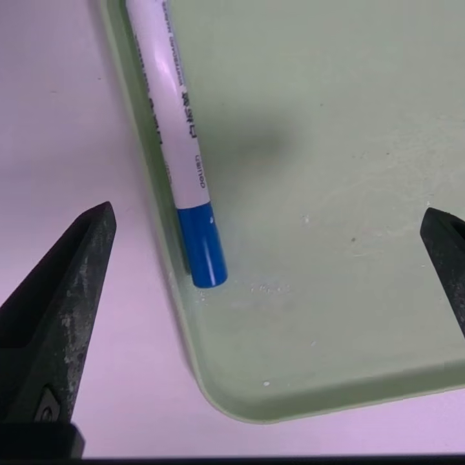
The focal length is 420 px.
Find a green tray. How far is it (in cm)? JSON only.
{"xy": [385, 108], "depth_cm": 18.4}
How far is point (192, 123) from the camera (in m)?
0.173
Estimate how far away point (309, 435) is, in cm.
23.2
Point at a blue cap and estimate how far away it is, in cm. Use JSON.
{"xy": [201, 239], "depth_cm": 18.3}
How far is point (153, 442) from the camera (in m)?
0.231
